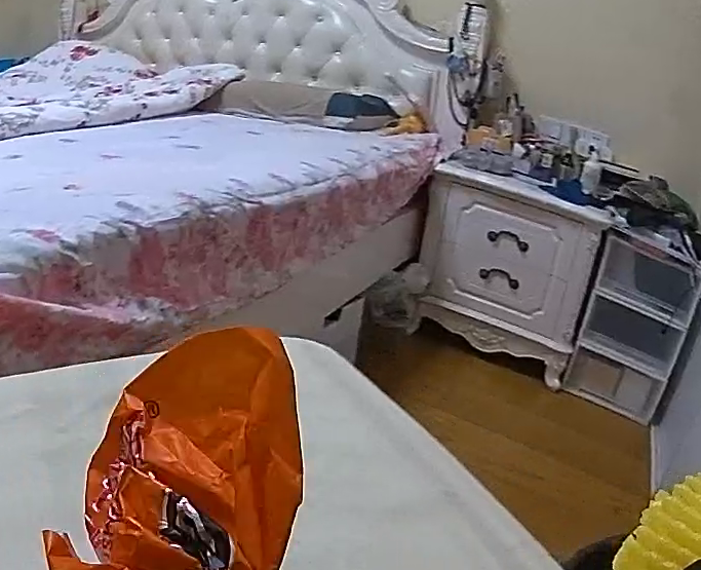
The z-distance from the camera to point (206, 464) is 11.1 cm.
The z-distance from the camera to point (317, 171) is 129.4 cm.
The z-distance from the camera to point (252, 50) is 234.2 cm.
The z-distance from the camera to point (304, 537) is 26.8 cm.
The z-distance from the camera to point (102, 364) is 37.8 cm.
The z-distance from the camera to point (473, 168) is 189.7 cm.
